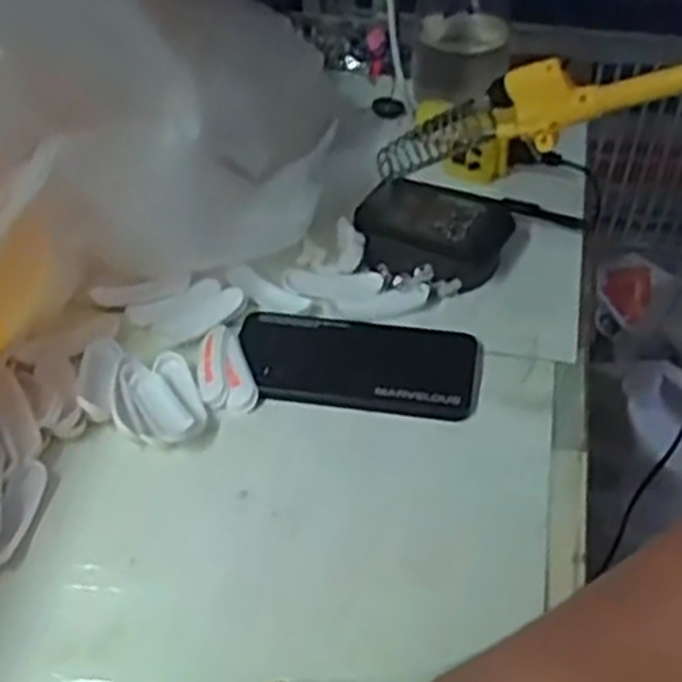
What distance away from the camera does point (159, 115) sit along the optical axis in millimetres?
570

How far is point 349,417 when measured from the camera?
22.76 inches

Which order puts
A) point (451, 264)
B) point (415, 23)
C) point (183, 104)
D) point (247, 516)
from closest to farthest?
point (247, 516) → point (183, 104) → point (451, 264) → point (415, 23)

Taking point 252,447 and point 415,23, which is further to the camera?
point 415,23

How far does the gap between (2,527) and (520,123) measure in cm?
40.1

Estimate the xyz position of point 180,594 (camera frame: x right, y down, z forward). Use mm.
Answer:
(-88, 138, 484)

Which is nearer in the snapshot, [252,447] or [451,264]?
[252,447]

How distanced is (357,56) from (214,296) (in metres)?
0.35

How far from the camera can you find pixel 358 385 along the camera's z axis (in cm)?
58.6

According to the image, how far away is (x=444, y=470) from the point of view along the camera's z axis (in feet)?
1.82

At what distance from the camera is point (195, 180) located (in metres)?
0.60

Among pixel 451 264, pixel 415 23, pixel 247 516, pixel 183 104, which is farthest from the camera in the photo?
pixel 415 23

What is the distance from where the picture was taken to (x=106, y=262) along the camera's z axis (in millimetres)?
650

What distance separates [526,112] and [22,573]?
414 millimetres

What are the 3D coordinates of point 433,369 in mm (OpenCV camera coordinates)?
(59, 20, 593)

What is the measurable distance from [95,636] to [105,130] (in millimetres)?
291

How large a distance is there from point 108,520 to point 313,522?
4.66 inches

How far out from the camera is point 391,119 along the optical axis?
81.5 cm

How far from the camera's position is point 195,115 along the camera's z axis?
598 mm

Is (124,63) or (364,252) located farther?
(364,252)

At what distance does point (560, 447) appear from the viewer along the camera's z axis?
55.7 cm

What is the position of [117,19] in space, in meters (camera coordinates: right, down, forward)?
(-0.125, -0.177, 0.541)

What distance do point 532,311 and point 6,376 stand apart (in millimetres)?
346
